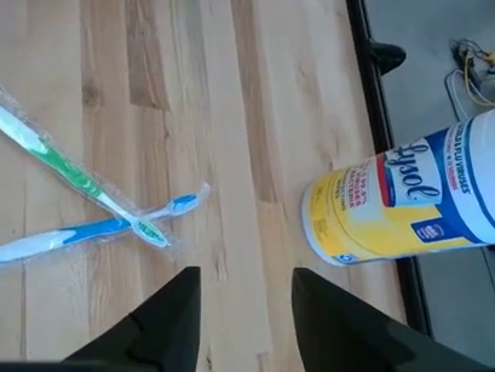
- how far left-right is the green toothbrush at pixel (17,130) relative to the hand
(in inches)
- 6.0in to the left
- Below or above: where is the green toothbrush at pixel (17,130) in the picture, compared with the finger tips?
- above
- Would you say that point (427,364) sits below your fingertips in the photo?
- yes
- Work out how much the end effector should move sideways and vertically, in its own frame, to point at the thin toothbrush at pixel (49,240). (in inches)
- 5.1in to the left, then 2.5in down
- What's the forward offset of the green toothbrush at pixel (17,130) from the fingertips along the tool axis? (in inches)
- 7.8in
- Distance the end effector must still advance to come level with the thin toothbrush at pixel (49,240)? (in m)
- 0.168m
